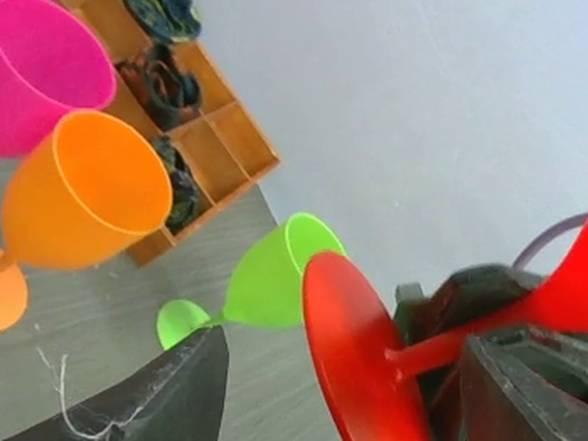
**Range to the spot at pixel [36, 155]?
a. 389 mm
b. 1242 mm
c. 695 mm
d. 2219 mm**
a. 389 mm

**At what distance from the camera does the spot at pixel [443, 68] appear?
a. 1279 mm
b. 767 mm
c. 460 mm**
b. 767 mm

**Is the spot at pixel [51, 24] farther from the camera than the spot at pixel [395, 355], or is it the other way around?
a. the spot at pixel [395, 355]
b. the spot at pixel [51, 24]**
b. the spot at pixel [51, 24]

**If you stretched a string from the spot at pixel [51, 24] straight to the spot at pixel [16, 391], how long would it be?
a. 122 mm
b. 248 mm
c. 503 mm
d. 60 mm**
b. 248 mm

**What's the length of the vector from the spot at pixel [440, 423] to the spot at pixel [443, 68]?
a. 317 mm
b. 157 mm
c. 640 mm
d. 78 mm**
c. 640 mm

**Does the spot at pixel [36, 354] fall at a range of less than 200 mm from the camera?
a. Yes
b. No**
b. No

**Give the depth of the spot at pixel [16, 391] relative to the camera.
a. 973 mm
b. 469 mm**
b. 469 mm

